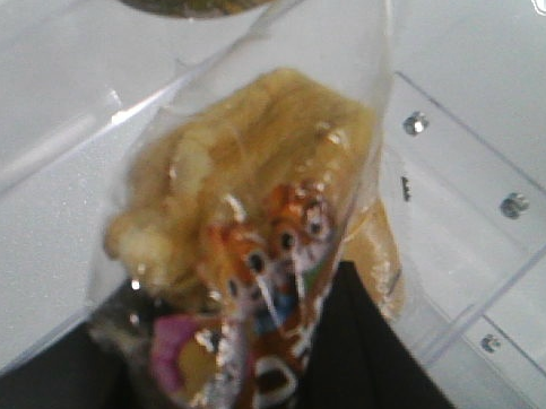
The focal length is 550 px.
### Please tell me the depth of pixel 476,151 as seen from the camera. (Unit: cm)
34.4 cm

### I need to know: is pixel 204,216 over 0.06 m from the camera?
yes

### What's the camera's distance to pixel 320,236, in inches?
4.2 in

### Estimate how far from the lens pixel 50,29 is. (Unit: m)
0.380 m

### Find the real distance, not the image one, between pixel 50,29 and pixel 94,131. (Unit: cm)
9.5 cm

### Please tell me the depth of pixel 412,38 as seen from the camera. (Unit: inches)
15.1 in

